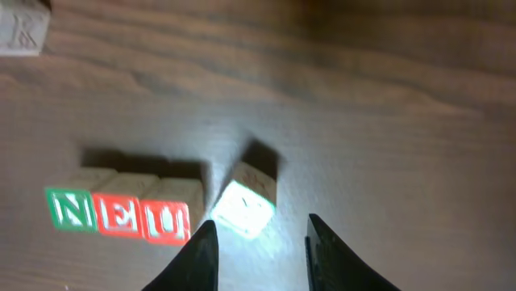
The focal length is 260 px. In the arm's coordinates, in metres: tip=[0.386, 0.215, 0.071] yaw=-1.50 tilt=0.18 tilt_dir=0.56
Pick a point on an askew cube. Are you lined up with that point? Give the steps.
Askew cube: pixel (246, 203)
Going straight down, the gripper lands at: (267, 164)
Error right in the picture ≈ -0.009 m
Error up in the picture ≈ -0.010 m
Picture right, in the arm's axes = (cos(yaw), sin(yaw)) = (cos(-1.50), sin(-1.50)) = (0.071, -0.997)
Picture up, in the arm's axes = (-sin(yaw), cos(yaw)) = (0.997, 0.071)
Move = error right × picture right + error up × picture up = -0.009 × (0.071, -0.997) + (-0.010) × (0.997, 0.071) = (-0.011, 0.008) m
Target = tip + move = (0.386, 0.215) + (-0.011, 0.008) = (0.375, 0.223) m
Length of the move = √((-0.011)² + 0.008²) = 0.014 m
Lined up (within 0.02 m)? 0.014 < 0.02, so yes
